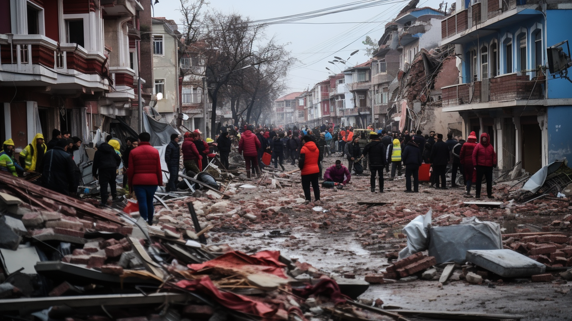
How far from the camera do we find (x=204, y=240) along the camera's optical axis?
8234 mm

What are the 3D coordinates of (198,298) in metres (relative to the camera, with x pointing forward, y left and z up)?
(5.44, 0.83, -1.31)

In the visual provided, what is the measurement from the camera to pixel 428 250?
821 centimetres

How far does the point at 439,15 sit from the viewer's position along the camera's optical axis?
160 feet

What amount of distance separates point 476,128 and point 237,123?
4008cm

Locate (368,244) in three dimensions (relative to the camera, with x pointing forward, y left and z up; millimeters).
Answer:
(9883, -1421, -1448)

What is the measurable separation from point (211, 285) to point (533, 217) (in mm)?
9220

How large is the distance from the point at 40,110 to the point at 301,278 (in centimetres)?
1440

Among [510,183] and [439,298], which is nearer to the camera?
[439,298]

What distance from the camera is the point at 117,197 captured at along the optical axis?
1492 centimetres

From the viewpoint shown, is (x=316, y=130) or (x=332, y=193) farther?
(x=316, y=130)

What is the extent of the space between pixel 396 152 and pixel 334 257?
13.7 m

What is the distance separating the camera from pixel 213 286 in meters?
5.46

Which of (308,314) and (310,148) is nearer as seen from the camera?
(308,314)

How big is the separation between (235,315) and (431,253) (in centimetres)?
376

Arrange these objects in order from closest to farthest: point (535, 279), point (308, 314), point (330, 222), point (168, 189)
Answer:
point (308, 314) < point (535, 279) < point (330, 222) < point (168, 189)

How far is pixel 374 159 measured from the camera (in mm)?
16781

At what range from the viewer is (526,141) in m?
23.6

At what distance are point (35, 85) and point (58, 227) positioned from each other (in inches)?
394

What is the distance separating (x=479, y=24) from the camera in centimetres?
2548

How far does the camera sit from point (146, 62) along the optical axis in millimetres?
34156

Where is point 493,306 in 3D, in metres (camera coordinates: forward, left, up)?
(5.99, -2.17, -1.53)

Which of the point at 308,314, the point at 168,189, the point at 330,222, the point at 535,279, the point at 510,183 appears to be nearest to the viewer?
the point at 308,314
